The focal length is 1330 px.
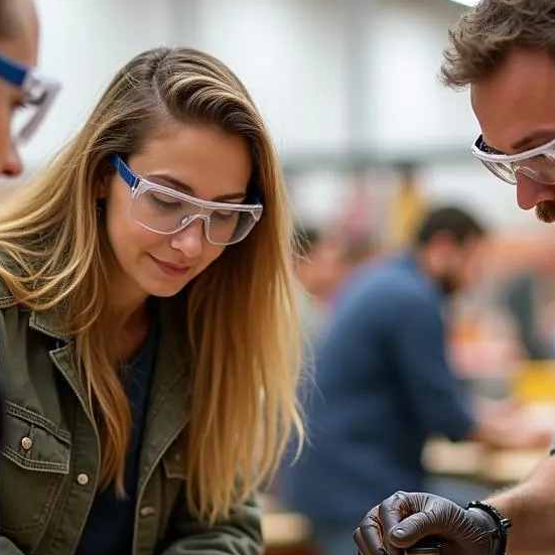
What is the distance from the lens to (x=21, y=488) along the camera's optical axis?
2.00 meters

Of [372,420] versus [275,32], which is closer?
[372,420]

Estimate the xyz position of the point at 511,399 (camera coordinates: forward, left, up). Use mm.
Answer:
(7111, -1251, -652)

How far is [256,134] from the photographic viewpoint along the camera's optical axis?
2.11m

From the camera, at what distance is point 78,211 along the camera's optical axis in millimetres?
2118

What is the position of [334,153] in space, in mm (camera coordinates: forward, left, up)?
(9242, -395, 851)

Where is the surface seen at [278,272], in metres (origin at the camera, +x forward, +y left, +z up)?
(2.25, 0.00, 0.01)

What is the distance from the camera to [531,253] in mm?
9079

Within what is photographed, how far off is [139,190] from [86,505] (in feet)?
1.61

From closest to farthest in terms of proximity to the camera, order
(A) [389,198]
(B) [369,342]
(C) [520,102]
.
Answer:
(C) [520,102] → (B) [369,342] → (A) [389,198]

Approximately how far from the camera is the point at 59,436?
2024 millimetres

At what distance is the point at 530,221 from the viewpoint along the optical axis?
355 inches

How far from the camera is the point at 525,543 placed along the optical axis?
212 cm

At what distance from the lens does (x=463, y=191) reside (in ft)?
28.6

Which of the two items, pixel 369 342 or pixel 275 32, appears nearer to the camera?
pixel 369 342

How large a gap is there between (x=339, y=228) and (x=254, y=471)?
5.47m

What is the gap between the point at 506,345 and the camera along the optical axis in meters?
8.69

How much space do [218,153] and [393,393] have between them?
2.89 metres

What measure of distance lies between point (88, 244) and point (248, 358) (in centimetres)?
34

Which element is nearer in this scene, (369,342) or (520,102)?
(520,102)

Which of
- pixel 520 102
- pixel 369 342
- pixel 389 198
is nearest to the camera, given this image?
pixel 520 102

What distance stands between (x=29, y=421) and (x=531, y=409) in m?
4.51

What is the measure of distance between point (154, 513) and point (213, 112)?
0.65 m
